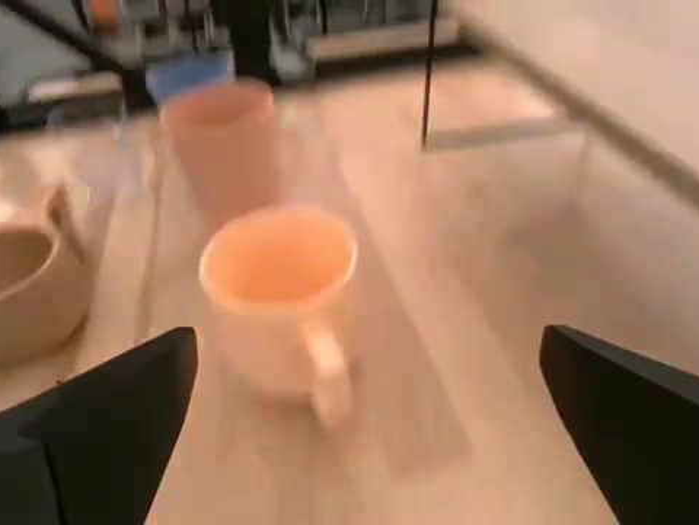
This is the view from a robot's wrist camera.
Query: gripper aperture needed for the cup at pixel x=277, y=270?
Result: I'd say 7.1 cm.
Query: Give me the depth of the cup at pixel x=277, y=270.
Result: 30.0 cm from the camera.
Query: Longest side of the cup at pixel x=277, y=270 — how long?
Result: Somewhere around 11.1 cm.
